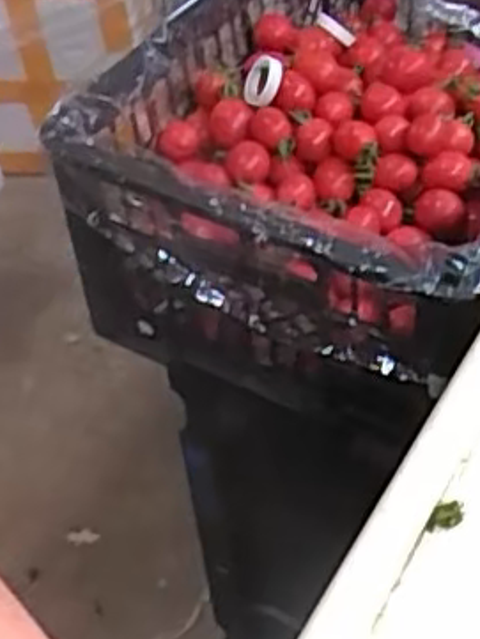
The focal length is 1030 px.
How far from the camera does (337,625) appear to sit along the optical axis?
0.386 m

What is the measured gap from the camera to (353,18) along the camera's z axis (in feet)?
2.865

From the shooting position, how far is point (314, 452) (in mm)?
718

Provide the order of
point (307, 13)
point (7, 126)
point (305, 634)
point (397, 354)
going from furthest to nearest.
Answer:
point (7, 126) → point (307, 13) → point (397, 354) → point (305, 634)

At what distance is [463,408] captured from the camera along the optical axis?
0.449 meters

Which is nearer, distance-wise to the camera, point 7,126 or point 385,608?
point 385,608

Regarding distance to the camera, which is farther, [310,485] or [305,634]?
[310,485]

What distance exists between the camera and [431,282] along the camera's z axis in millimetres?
518

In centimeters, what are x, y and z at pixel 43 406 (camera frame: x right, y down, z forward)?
(-26.7, 11.7, 143.1)

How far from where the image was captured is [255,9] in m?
0.770

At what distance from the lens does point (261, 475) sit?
2.616 feet

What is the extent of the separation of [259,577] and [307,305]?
1.390ft

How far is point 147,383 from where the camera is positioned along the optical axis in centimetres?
140.1

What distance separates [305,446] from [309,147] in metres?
0.208

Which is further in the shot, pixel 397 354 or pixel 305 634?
pixel 397 354

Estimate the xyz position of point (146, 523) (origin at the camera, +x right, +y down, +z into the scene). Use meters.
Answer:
(-0.115, 0.251, 1.300)

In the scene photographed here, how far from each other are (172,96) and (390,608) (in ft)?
1.340

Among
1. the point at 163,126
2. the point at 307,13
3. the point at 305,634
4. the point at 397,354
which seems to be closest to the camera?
the point at 305,634

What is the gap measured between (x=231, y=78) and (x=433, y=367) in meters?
0.285

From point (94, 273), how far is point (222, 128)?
0.134 m

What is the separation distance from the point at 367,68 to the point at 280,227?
26.8 cm

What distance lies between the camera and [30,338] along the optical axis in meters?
1.487

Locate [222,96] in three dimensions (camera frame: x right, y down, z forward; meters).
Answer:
(-0.013, -0.158, 0.719)
